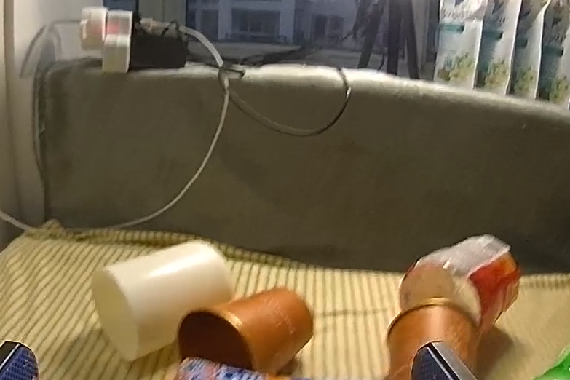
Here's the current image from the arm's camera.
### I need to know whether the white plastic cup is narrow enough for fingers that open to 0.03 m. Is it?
No

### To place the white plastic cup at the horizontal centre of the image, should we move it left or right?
Right

